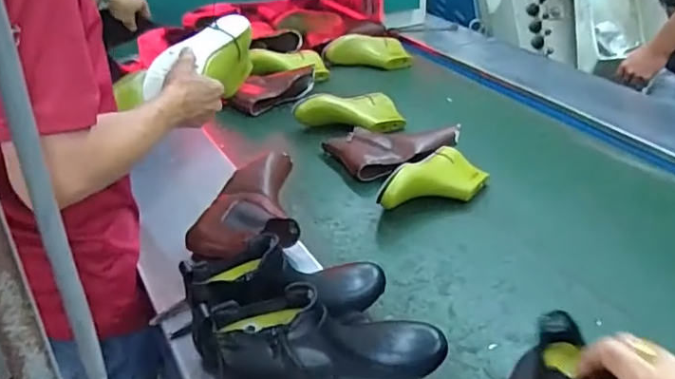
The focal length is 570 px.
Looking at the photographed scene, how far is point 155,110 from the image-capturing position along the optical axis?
2.262 ft

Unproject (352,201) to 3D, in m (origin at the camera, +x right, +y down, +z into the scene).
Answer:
(0.027, 0.022, 1.013)

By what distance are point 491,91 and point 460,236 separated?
0.619m

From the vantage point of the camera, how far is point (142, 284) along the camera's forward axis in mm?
810

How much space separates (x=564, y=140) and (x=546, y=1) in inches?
34.81

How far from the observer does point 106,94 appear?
0.724 metres

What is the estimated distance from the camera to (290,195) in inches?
40.37

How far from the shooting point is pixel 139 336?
33.32 inches

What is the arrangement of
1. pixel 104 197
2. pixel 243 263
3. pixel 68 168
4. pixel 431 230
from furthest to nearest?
1. pixel 431 230
2. pixel 104 197
3. pixel 243 263
4. pixel 68 168

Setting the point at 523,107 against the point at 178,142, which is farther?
the point at 523,107

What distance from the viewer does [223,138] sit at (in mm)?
1187

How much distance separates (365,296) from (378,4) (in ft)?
4.261

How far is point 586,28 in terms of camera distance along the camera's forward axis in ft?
5.837

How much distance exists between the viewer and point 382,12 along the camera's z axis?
178.7cm

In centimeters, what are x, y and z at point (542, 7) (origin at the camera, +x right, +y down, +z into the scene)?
(69.0, -61.3, 190.5)

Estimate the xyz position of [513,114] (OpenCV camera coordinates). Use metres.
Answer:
(0.414, -0.177, 1.334)

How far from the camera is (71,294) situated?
440 millimetres

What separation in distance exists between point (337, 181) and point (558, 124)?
1.815 feet

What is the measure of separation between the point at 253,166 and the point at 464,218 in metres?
0.376

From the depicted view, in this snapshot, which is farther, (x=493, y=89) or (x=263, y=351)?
(x=493, y=89)

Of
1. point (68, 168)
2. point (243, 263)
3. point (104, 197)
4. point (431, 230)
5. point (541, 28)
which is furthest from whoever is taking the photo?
point (541, 28)

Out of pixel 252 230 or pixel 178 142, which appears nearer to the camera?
pixel 252 230

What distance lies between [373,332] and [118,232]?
383 mm
